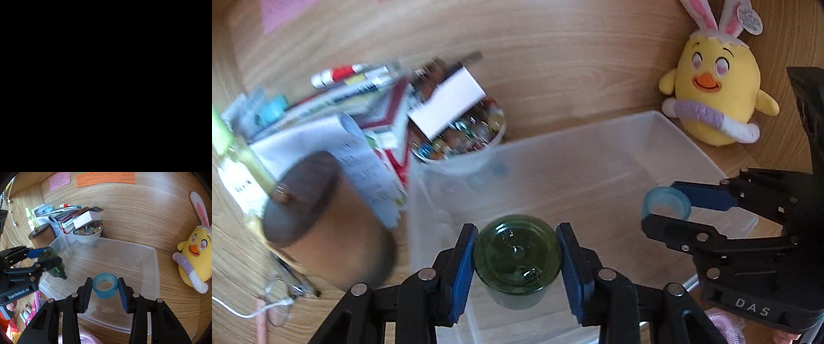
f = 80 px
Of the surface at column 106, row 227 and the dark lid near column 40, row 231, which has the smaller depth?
the dark lid near column 40, row 231
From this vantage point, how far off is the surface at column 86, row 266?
0.226 metres
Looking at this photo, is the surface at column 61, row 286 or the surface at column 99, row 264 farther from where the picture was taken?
the surface at column 99, row 264
